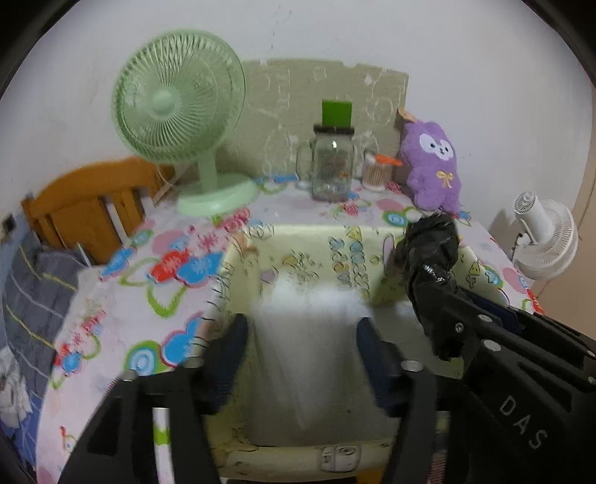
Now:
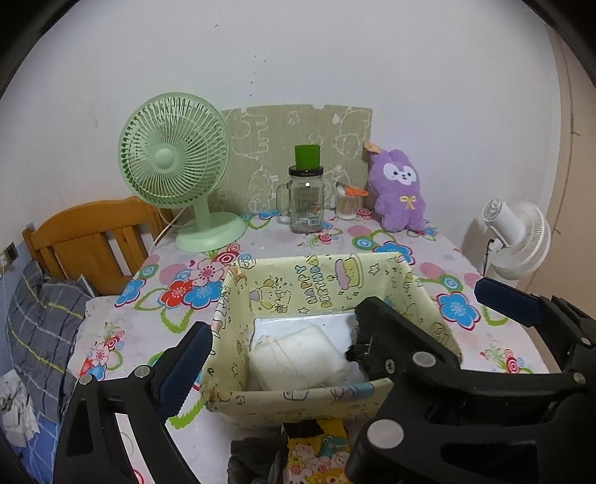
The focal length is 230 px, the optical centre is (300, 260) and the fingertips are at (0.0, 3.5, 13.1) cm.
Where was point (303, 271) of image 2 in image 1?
[339, 248]
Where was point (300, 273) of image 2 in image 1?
[335, 249]
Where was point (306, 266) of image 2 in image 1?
[344, 241]
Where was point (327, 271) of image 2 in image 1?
[372, 250]
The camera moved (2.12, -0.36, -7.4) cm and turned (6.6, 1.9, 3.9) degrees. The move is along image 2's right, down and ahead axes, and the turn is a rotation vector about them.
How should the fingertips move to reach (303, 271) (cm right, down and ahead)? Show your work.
Same point in image 1: (339, 248)
Lens distortion: small
Without the rotation = (339, 248) rotated by (-6.6, -1.9, -3.9) degrees = (331, 272)
Shift in x = 331 - 303 = 28 px
Pixels from centre = 331 - 300 = 31 px
Depth = (focal length × move right - pixels from centre × move ahead) / shift = (230 × 2.12 - 31 × (-7.4)) / 28 = (487.6 - (-229.4)) / 28 = 717 / 28 = 25.6 cm
Right of the camera = (x - centre x) × depth / focal length = (303 - 300) × 25.6 / 230 = 0.3 cm
Down from the camera = (y - centre y) × depth / focal length = (271 - 260) × 25.6 / 230 = 1.2 cm
From the fingertips = (right, down, depth) - fingertips = (0.3, 1.2, 25.6) - (0.0, 3.5, 13.1) = (0.3, -2.3, 12.5) cm
Between the fingers? no
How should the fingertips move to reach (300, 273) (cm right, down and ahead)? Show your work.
Same point in image 1: (335, 249)
Lens distortion: small
Without the rotation = (335, 249) rotated by (-6.6, -1.9, -3.9) degrees = (327, 273)
Shift in x = 327 - 300 = 27 px
Pixels from centre = 327 - 300 = 27 px
Depth = (focal length × move right - pixels from centre × move ahead) / shift = (230 × 2.12 - 27 × (-7.4)) / 27 = (487.6 - (-199.8)) / 27 = 687.4 / 27 = 25.5 cm
Right of the camera = (x - centre x) × depth / focal length = (300 - 300) × 25.5 / 230 = 0.0 cm
Down from the camera = (y - centre y) × depth / focal length = (273 - 260) × 25.5 / 230 = 1.4 cm
From the fingertips = (right, down, depth) - fingertips = (0.0, 1.4, 25.5) - (0.0, 3.5, 13.1) = (0.0, -2.1, 12.4) cm
Between the fingers? no
